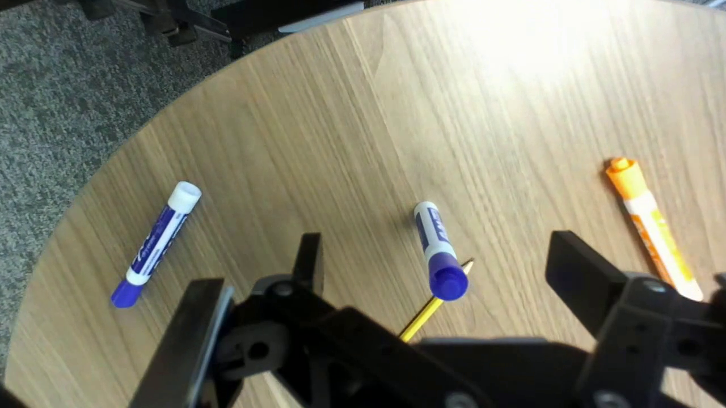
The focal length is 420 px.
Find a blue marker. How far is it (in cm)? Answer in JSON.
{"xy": [188, 193], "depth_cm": 31.4}
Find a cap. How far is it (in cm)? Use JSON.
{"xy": [447, 278], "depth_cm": 20.9}
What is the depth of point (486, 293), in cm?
33.9
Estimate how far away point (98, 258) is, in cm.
34.2
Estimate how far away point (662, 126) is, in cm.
29.6
